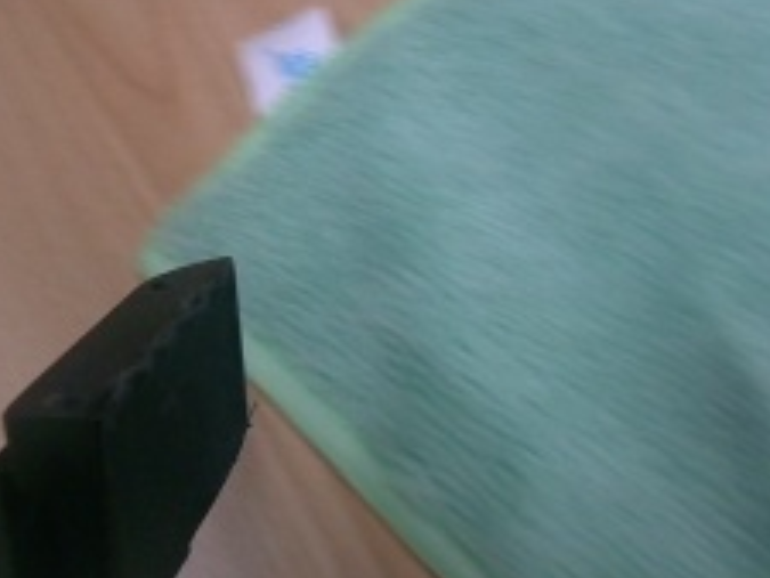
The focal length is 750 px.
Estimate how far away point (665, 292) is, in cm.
13.1
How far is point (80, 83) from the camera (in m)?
0.167
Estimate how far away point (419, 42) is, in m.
0.160
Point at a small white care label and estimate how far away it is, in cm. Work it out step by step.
Pixel: (289, 49)
Edge pixels: (248, 83), (327, 13)
Size in the image = √((327 − 248)² + (83 − 13)²) = 106 px
Actual size ≈ 2.4 cm
Depth = focal length × actual size ÷ size in the image = 750 × 2.4 ÷ 106 = 17.0 cm
